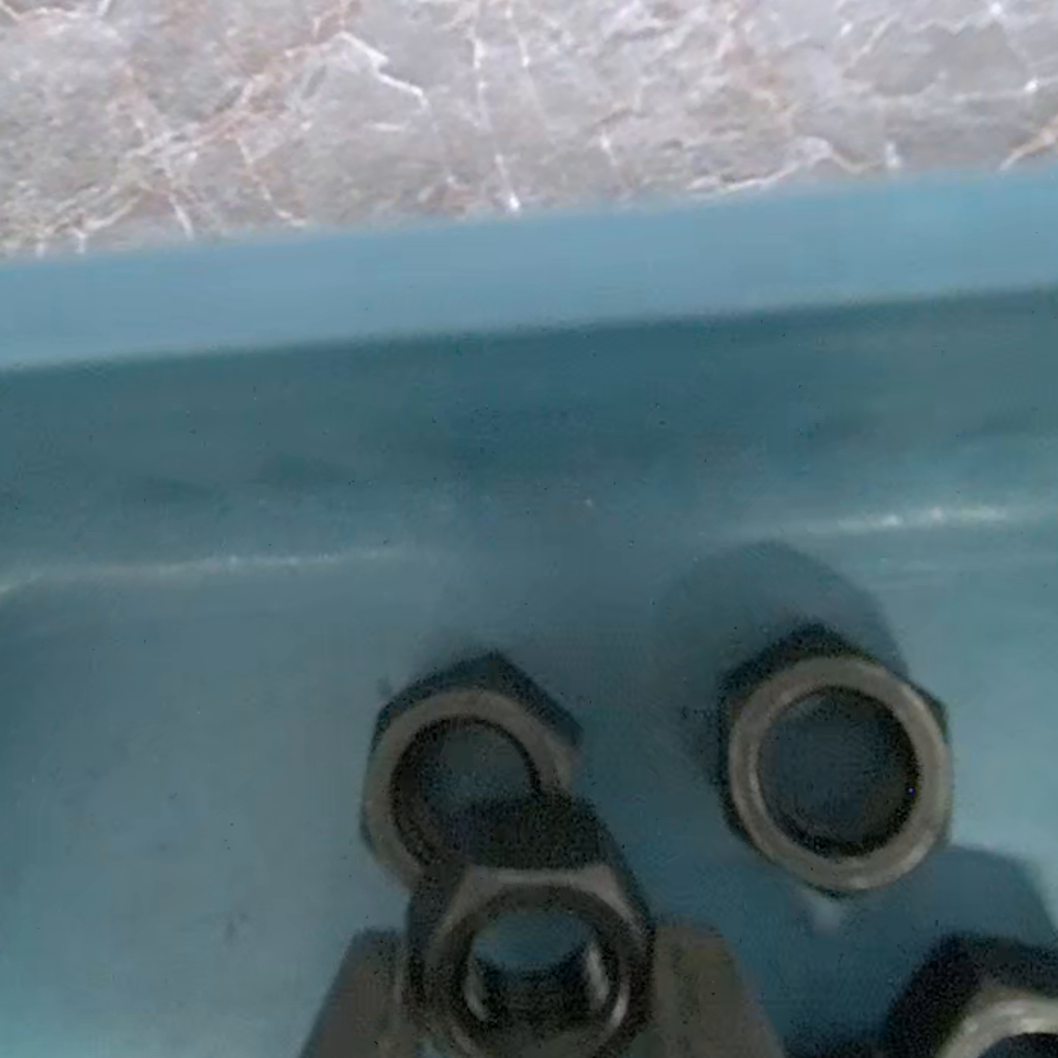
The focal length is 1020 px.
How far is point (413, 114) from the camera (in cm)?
12.1
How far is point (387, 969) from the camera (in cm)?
8.6
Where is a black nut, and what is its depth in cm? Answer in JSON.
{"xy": [807, 678], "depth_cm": 9.7}
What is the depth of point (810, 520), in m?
0.109
